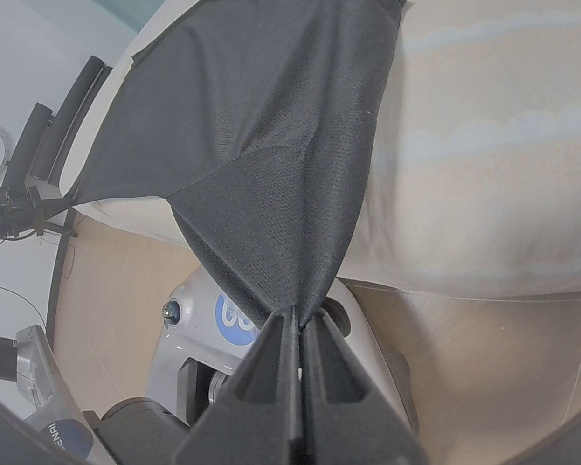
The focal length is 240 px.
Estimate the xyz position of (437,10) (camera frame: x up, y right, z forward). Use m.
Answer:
(0.150, 0.106, 0.106)

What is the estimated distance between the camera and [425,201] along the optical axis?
4.24 inches

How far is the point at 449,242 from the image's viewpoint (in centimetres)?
10.9

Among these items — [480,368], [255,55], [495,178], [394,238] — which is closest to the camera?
[495,178]

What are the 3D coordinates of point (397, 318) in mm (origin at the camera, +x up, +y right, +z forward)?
(-176, 210, 455)

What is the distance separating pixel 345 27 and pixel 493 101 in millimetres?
107

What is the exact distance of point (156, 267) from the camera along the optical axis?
92.9 centimetres

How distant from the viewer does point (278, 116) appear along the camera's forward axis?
0.151 m

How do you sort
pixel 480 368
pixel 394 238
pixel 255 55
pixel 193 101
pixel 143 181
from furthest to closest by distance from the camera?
1. pixel 480 368
2. pixel 143 181
3. pixel 193 101
4. pixel 255 55
5. pixel 394 238

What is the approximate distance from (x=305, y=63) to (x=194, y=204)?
0.129m

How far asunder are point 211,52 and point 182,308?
39.9 centimetres

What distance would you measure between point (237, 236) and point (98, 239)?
176.4 centimetres

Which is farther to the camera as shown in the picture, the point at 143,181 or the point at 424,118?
the point at 143,181

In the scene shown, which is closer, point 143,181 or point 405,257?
point 405,257

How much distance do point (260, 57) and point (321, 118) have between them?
4.49 inches

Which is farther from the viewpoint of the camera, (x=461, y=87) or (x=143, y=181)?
(x=143, y=181)

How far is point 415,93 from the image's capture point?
0.363 ft

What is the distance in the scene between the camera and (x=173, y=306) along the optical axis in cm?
41.2

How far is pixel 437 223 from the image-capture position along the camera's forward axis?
0.108 metres

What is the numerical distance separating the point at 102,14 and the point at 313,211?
2917 millimetres

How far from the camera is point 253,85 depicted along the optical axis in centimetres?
17.3

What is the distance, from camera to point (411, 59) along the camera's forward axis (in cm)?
11.4

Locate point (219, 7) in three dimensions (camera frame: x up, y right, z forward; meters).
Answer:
(0.334, -0.111, 0.258)
